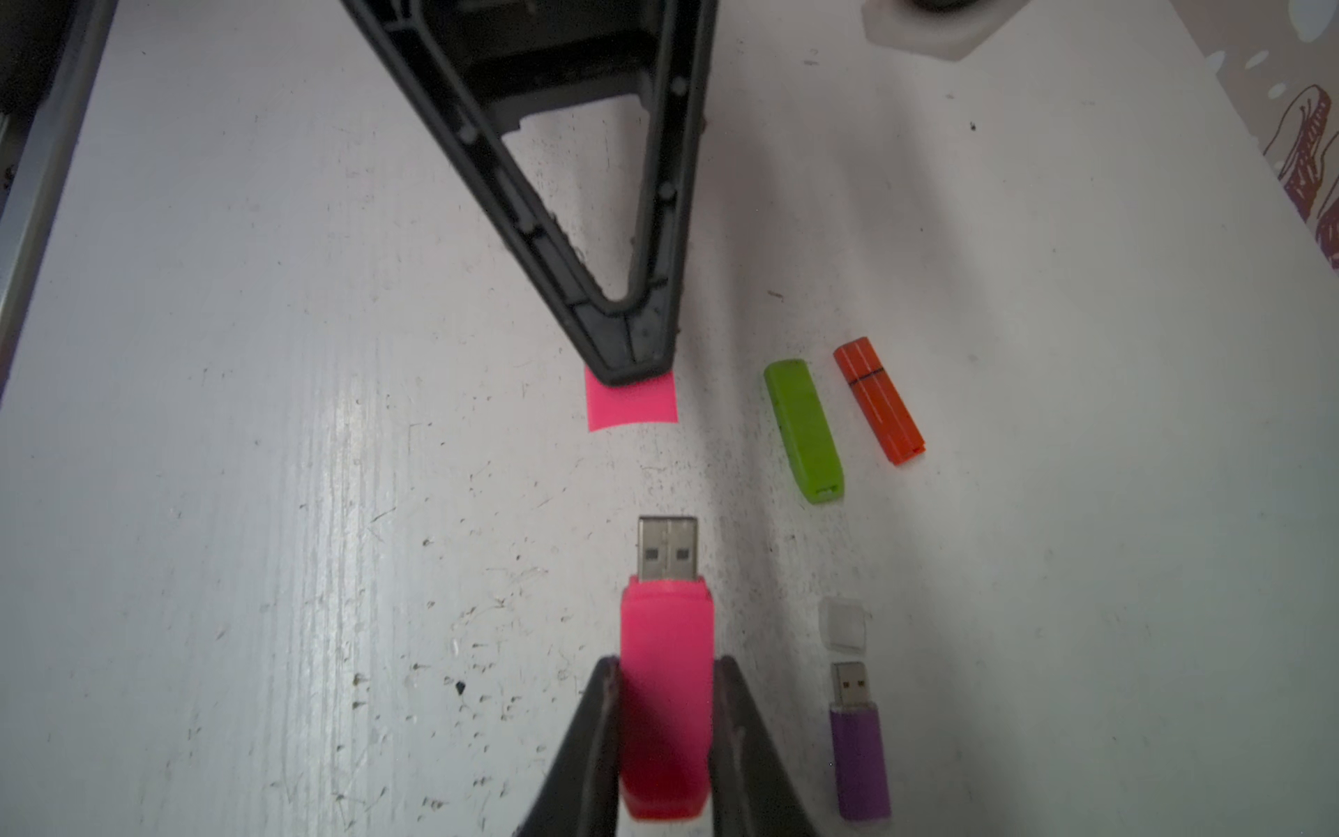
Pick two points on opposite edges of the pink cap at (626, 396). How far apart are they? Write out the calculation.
Physical size ≈ 1.8 cm
Edge pixels: (586, 400), (675, 392)
Apparent size = √((675 - 586)² + (400 - 392)²) = 89 px
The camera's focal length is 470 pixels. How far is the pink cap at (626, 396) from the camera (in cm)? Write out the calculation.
Depth = focal length × physical size / apparent size = 470 × 1.8 / 89 = 9.5 cm
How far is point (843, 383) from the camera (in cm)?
21.9
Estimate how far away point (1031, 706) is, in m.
0.19
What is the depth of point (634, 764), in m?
0.09
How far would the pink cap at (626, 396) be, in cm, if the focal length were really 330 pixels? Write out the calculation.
Depth = focal length × physical size / apparent size = 330 × 1.8 / 89 = 6.7 cm
